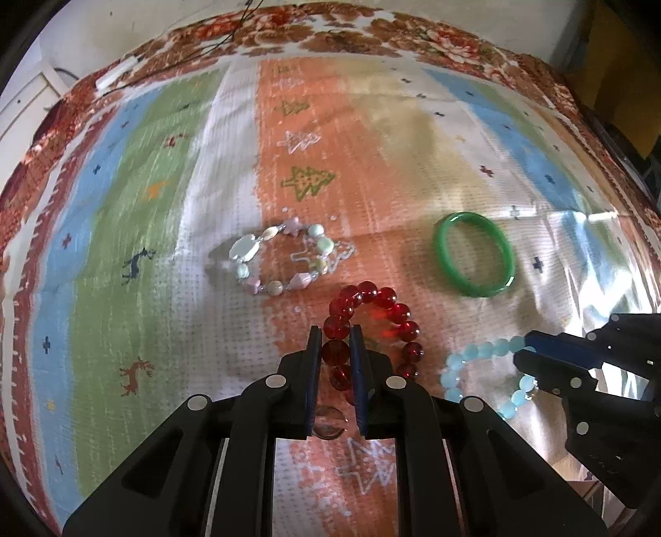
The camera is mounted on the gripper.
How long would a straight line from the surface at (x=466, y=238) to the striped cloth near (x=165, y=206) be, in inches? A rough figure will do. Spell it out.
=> Ten inches
